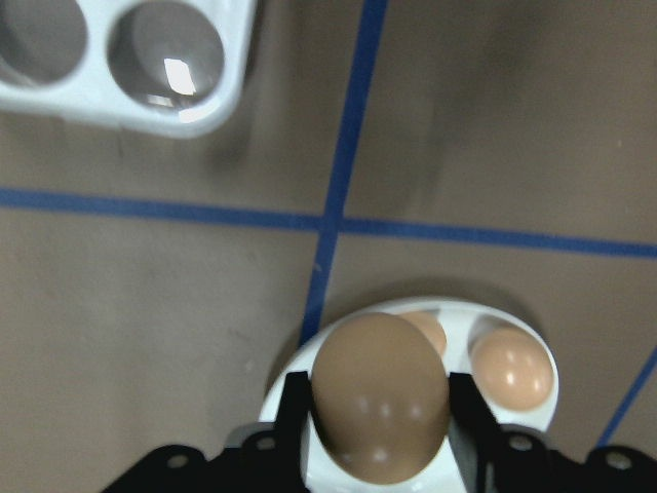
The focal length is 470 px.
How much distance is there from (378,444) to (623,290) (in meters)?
0.229

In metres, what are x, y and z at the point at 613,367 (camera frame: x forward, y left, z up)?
(0.311, -0.184, -0.079)

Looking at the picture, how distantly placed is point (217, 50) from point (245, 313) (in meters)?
0.131

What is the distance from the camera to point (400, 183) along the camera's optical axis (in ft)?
0.779

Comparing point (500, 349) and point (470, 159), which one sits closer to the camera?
point (470, 159)

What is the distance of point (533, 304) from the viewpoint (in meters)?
0.280

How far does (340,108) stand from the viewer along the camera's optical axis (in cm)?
21.8

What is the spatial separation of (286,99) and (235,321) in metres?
0.120

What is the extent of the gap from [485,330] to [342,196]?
0.120m

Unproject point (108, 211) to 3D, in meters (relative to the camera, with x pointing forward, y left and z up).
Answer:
(0.224, 0.106, 0.017)

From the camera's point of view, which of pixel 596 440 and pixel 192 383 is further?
pixel 596 440

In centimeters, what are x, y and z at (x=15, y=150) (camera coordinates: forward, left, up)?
(20.8, 13.9, 4.2)

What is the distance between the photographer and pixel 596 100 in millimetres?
232

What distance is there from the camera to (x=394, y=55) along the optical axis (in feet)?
0.695

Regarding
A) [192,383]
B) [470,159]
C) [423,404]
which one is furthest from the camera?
[192,383]

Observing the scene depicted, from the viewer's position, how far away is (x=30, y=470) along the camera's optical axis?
286 millimetres

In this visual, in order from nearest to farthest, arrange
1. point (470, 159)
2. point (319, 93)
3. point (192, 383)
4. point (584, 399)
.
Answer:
point (319, 93), point (470, 159), point (192, 383), point (584, 399)

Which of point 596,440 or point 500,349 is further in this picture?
point 596,440

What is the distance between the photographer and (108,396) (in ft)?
0.882

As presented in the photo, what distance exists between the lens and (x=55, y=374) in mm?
259

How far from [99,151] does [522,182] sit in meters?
0.205

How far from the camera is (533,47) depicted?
0.715 feet
